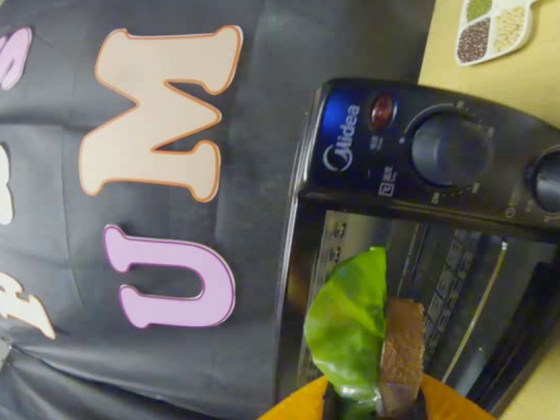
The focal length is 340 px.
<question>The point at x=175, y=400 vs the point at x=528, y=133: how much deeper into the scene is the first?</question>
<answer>73.4 cm</answer>
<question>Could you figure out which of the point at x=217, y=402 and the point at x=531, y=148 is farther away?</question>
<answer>the point at x=217, y=402</answer>
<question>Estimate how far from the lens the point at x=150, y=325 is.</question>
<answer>77.4 cm</answer>
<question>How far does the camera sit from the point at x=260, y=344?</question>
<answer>78.3 cm</answer>
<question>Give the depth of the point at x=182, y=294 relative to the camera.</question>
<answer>74.0 cm</answer>
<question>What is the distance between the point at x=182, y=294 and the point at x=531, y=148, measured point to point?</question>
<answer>75.1 cm</answer>
